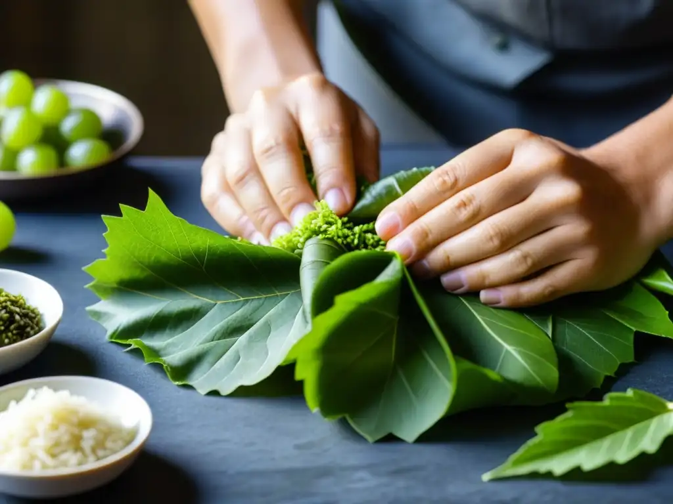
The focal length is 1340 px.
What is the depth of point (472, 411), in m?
0.479
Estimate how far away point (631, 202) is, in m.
0.528
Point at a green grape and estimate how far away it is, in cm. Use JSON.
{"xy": [87, 152], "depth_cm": 64.7}
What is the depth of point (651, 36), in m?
0.638
